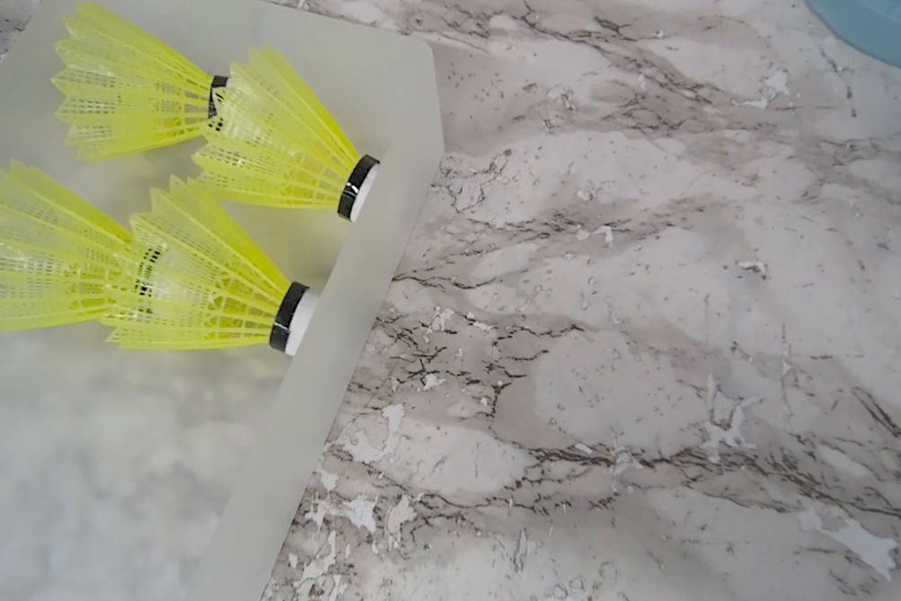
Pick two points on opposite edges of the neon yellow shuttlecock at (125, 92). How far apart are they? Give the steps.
Actual size ≈ 5.5 cm
Opposite edges: (86, 159), (157, 40)
Size in pixels = √((157 − 86)² + (159 − 40)²) = 139 px
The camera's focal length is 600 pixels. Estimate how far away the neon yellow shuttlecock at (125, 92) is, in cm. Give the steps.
Distance = focal length × actual size ÷ size in pixels = 600 × 5.5 ÷ 139 = 23.7 cm
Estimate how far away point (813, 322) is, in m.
0.238
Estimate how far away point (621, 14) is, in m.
0.299
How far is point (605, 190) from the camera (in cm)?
26.5
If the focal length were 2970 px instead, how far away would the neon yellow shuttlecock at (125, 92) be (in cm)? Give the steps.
Distance = focal length × actual size ÷ size in pixels = 2970 × 5.5 ÷ 139 = 117.5 cm
